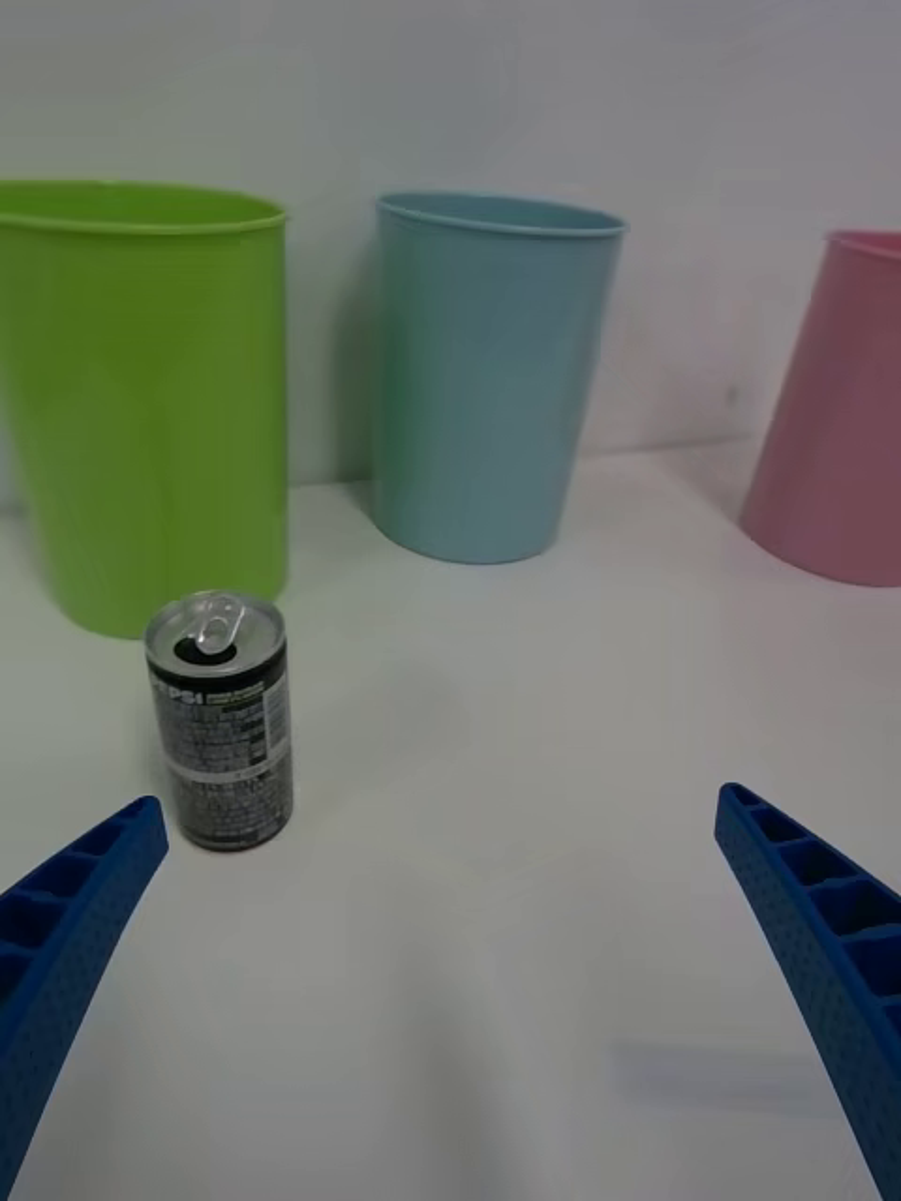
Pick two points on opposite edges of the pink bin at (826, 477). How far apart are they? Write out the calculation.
Real span ≈ 21.9 cm
Edge pixels: (821, 267), (821, 573)
Apparent span = 573 - 267 = 306 px
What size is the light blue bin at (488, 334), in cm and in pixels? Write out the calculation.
Real span ≈ 26.3 cm
Edge pixels: (494, 562), (502, 198)
Apparent span = √((502 - 494)² + (562 - 198)²) = 364 px
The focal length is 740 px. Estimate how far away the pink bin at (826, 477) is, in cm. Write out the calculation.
Depth = focal length × real span / apparent span = 740 × 21.9 / 306 = 53.0 cm
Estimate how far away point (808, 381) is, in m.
0.530
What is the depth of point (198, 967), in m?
0.272
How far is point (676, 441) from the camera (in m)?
0.744
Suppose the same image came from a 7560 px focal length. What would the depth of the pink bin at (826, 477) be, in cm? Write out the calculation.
Depth = focal length × real span / apparent span = 7560 × 21.9 / 306 = 541.1 cm
